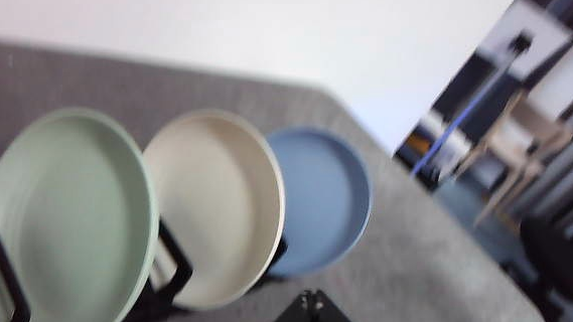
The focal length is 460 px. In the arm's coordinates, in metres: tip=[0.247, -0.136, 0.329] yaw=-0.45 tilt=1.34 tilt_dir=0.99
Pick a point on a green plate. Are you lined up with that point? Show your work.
Green plate: at (69, 203)
Where the gripper would land if lowered vertically: below the image
Error right in the image: about -0.124 m
Error up in the image: about 0.237 m
Image right, in the arm's axes = (cos(yaw), sin(yaw)) = (cos(-0.45), sin(-0.45)) = (0.900, -0.435)
Image up, in the arm's axes = (-sin(yaw), cos(yaw)) = (0.435, 0.900)
Move = error right * image right + error up * image up = -0.124 * (0.900, -0.435) + 0.237 * (0.435, 0.900) = (-0.009, 0.267) m
New position = tip + move = (0.247, -0.136) + (-0.009, 0.267) = (0.238, 0.131) m
Length of the move = sqrt((-0.009)^2 + 0.267^2) = 0.267 m
Lined up (within 0.02 m)? 0.267 >= 0.02, so no
